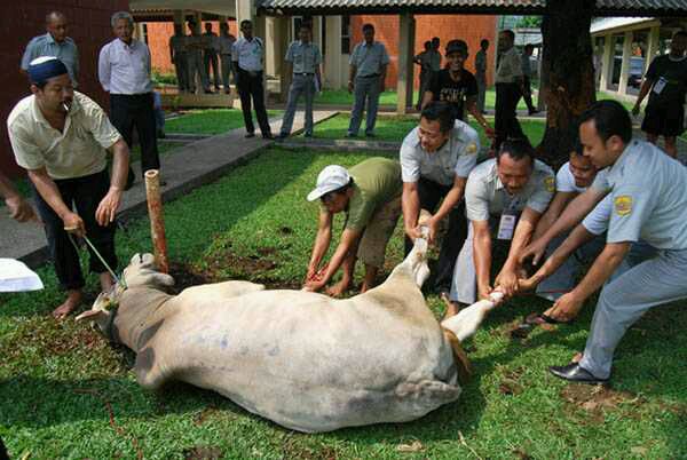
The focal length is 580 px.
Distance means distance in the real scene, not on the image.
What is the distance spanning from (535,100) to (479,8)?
663 cm

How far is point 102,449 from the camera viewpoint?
281 cm

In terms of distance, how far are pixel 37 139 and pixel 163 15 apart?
20.4 m

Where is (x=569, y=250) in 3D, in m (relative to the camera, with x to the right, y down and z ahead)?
(1.32, 0.12, 3.40)

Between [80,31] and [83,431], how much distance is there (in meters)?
8.06

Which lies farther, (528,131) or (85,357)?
(528,131)

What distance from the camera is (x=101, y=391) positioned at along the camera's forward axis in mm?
3244

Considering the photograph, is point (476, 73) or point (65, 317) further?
point (476, 73)

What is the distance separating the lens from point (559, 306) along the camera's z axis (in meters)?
3.09

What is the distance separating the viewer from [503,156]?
3.67m

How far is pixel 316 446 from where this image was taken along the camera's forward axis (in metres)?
2.79

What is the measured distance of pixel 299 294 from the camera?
9.73 ft

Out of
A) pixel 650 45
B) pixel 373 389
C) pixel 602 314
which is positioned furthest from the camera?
pixel 650 45

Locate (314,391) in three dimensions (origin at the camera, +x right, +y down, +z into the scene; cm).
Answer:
(-13, 73, 263)

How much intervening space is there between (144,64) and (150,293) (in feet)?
13.4

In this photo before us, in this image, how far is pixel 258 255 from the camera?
5129 millimetres

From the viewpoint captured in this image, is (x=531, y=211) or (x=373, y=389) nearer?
(x=373, y=389)

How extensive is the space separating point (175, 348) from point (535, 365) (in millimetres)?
2085

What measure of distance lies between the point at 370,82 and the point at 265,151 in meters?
2.59

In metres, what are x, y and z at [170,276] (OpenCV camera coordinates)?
(-1.27, 0.34, 4.26)

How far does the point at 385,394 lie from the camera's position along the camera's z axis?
8.70 ft

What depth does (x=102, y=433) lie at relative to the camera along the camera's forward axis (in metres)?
2.92

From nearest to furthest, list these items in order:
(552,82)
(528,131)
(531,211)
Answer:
1. (531,211)
2. (552,82)
3. (528,131)
